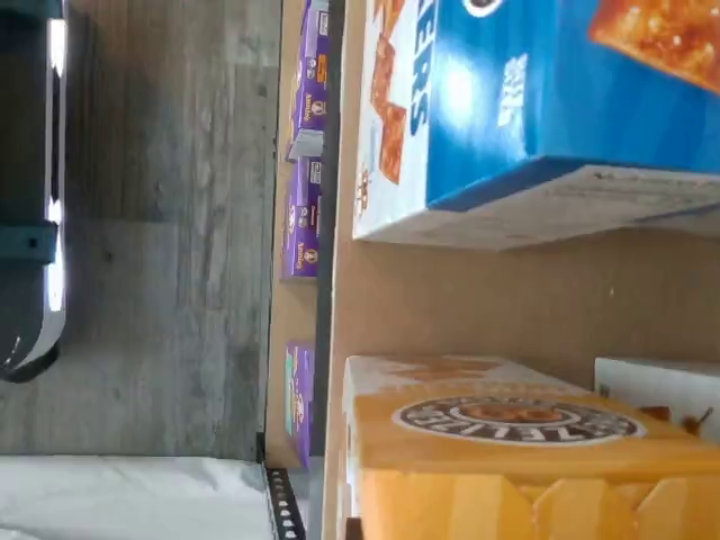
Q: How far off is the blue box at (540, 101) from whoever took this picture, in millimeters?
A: The camera is 126 mm from the blue box at (540, 101).
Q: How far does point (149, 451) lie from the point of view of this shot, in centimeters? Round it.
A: 100 cm or so.
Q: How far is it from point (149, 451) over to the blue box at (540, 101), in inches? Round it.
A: About 39 in.
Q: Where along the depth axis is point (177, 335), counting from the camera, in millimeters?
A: Looks like 1014 mm.
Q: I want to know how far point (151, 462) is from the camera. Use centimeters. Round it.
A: The depth is 97 cm.
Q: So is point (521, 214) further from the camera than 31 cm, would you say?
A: No
